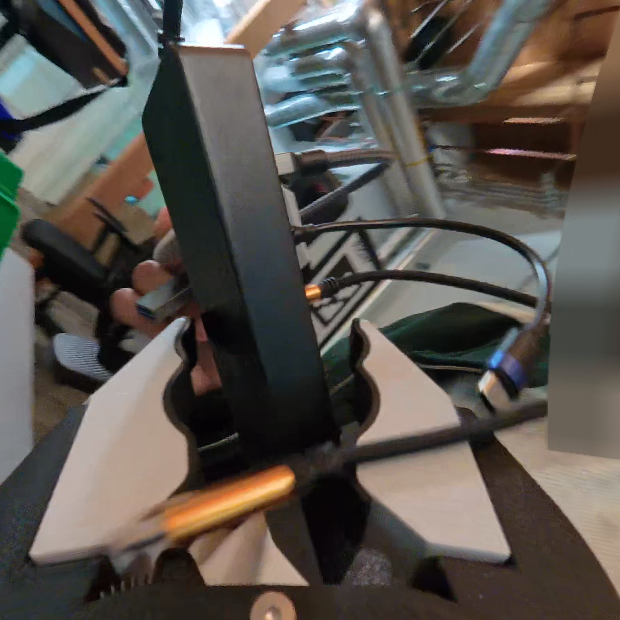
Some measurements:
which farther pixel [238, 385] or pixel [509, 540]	Pixel [238, 385].
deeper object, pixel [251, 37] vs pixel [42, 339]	Pixel [251, 37].
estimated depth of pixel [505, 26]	206 centimeters.
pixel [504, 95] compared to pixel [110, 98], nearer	Pixel [504, 95].
